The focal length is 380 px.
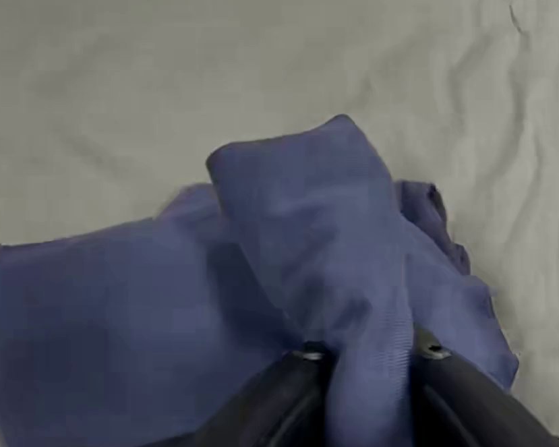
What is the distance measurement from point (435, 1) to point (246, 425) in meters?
0.370

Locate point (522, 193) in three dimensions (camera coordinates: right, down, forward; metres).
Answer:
(0.184, -0.018, 0.252)

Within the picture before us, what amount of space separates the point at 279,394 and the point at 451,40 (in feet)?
1.056

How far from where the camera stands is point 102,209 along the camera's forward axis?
187 mm

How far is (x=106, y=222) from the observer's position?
18.5cm

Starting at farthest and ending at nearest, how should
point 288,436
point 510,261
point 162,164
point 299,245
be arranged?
point 510,261
point 162,164
point 299,245
point 288,436

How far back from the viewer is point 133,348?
16.3cm

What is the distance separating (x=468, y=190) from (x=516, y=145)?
0.259 ft

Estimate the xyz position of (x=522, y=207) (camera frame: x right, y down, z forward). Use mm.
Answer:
(180, -7, 249)

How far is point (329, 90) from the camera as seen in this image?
0.238 meters

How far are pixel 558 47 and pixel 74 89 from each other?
493 mm

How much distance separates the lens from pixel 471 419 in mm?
63

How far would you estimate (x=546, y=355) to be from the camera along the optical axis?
21.6 centimetres

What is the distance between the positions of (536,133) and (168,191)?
298 millimetres

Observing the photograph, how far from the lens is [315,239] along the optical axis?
0.123 metres

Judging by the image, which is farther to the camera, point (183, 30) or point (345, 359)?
point (183, 30)

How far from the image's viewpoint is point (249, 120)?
21.9 cm

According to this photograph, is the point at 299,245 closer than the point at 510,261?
Yes

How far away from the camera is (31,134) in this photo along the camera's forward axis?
18.6 centimetres

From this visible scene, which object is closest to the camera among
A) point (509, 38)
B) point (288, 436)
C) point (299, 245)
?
point (288, 436)

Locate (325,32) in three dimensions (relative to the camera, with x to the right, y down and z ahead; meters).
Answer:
(0.029, -0.137, 0.253)

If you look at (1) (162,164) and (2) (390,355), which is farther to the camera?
(1) (162,164)

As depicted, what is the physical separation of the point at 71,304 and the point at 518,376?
256mm
